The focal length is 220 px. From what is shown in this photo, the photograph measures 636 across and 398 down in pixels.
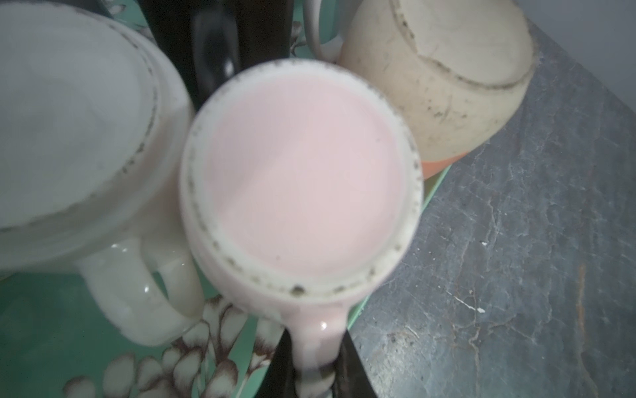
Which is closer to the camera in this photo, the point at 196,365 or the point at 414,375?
the point at 196,365

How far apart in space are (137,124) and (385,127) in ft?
0.231

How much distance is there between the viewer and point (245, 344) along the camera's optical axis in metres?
0.127

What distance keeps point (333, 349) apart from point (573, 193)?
0.295 metres

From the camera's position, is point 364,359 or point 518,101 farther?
point 364,359

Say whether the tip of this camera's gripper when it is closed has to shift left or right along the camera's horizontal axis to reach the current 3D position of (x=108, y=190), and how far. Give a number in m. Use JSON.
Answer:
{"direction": "left", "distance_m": 0.055}

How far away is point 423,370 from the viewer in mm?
146

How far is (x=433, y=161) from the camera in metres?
0.107

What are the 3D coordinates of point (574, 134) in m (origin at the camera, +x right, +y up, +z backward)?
(0.282, 0.069, -0.241)

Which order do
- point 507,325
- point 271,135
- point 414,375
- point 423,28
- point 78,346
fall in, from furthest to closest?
point 507,325, point 414,375, point 78,346, point 423,28, point 271,135

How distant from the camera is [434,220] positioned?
0.178 m

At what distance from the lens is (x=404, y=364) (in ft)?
0.475

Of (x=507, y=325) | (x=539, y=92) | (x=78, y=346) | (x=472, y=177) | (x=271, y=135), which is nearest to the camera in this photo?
(x=271, y=135)

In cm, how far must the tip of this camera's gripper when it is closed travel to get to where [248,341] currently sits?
5.6

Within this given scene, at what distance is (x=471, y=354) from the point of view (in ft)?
0.509

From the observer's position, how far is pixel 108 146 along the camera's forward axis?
6.2 cm

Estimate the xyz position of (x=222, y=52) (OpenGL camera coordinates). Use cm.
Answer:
(-3.5, 5.2, -8.3)

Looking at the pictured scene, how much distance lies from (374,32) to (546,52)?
1.096 ft

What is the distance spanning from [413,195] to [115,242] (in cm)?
8.7

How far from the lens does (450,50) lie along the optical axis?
83 millimetres

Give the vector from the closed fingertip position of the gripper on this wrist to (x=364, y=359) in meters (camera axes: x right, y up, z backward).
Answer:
(0.032, -0.042, -0.047)

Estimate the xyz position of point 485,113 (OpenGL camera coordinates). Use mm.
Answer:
(65, 32, -85)

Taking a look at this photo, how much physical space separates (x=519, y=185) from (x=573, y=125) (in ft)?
0.399

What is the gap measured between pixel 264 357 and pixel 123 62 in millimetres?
140

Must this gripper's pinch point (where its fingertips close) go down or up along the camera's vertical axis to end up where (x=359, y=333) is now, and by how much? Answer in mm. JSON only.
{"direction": "down", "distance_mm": 29}

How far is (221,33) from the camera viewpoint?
8.3 centimetres

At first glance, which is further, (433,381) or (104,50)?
(433,381)
